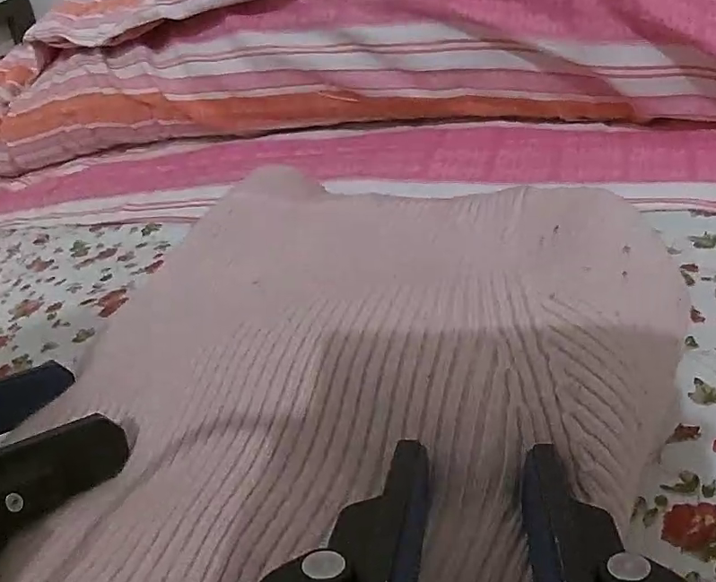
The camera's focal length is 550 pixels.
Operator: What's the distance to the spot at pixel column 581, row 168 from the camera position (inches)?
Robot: Around 11.8 inches.
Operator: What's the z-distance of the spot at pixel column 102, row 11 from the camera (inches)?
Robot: Its depth is about 19.9 inches.
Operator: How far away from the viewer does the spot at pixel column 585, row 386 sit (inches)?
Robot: Roughly 5.3 inches from the viewpoint.
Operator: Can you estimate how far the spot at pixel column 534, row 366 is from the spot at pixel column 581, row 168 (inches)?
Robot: The distance is about 7.9 inches.
